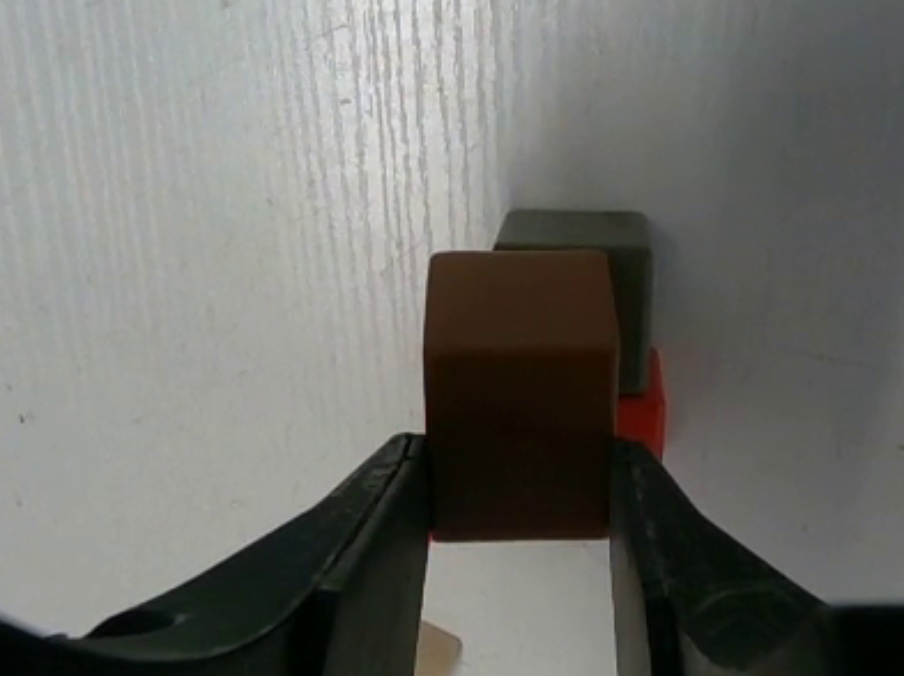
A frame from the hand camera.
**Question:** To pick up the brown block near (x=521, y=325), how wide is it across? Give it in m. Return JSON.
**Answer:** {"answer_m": 0.029}

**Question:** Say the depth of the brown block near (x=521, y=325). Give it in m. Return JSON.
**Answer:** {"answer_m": 0.141}

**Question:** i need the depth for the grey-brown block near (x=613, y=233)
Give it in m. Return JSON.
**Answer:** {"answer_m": 0.170}

